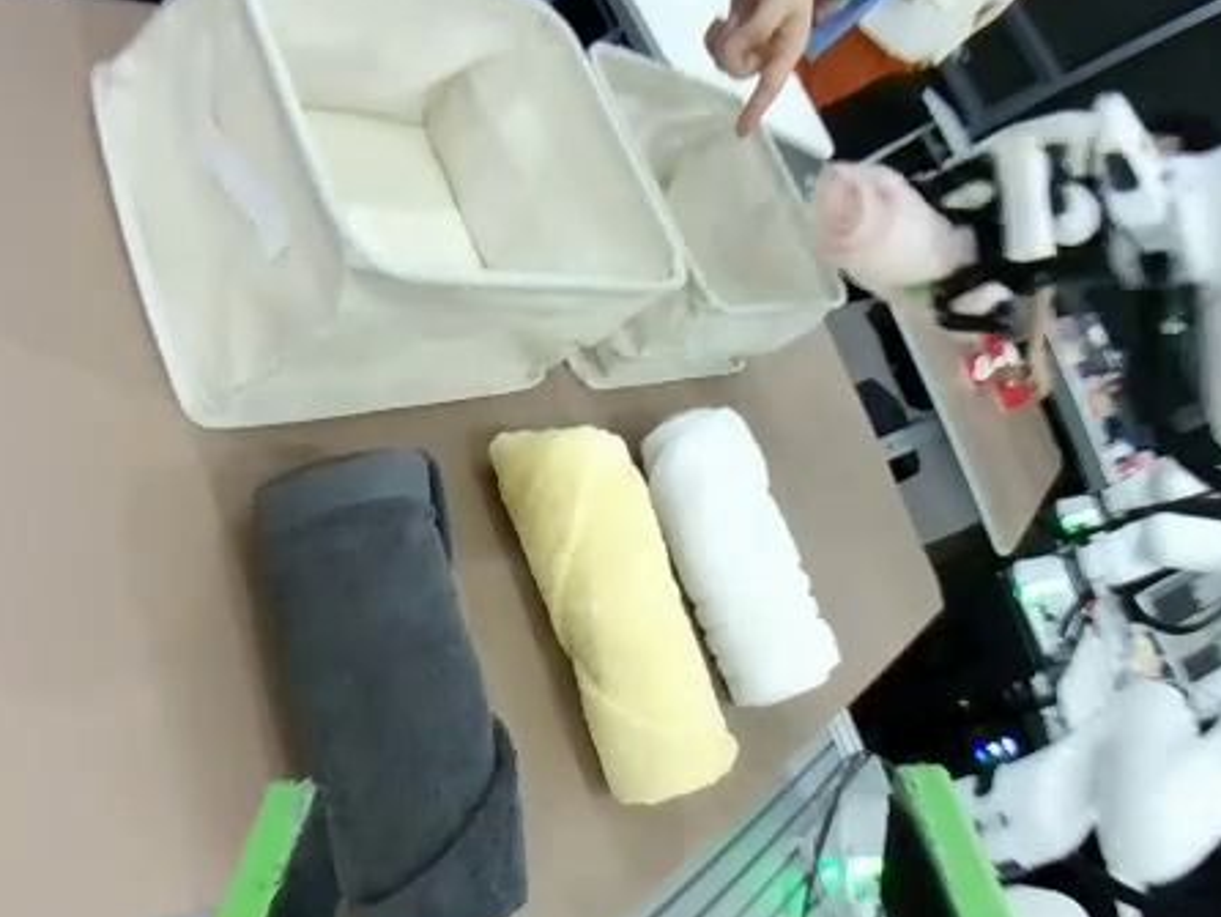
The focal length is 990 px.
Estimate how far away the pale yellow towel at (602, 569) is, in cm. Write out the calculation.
Real size ≈ 21.3 cm
Endpoints: (551, 431), (685, 793)
Size in pixels = √((685 - 551)² + (793 - 431)²) = 386 px
Distance = focal length · real size / size in pixels = 990 · 21.3 / 386 = 54.6 cm
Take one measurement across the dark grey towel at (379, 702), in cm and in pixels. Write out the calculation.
Real size ≈ 8.4 cm
Endpoints: (289, 727), (479, 675)
Size in pixels = √((479 - 289)² + (727 - 675)²) = 197 px
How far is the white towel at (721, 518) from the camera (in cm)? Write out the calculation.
Real size ≈ 20.6 cm
Endpoints: (681, 417), (792, 697)
Size in pixels = √((792 - 681)² + (697 - 417)²) = 301 px
Distance = focal length · real size / size in pixels = 990 · 20.6 / 301 = 67.8 cm
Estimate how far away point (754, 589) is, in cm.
65.7
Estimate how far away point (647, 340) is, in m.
0.676
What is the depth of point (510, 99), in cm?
61.6
